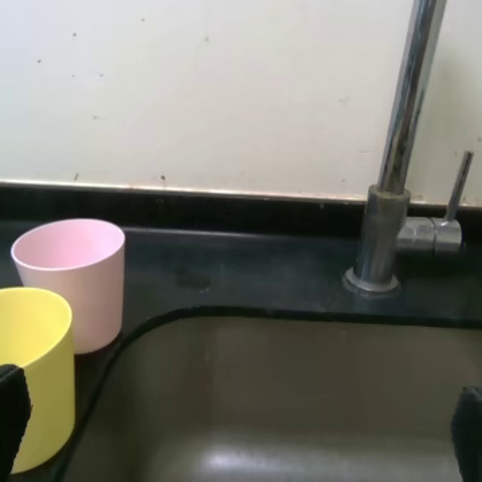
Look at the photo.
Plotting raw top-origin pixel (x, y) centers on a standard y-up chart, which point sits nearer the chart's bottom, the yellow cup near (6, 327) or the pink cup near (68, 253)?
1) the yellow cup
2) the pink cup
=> 2)
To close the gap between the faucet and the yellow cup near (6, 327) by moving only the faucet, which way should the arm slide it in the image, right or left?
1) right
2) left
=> 2)
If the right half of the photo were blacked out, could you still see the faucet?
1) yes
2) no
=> 2)
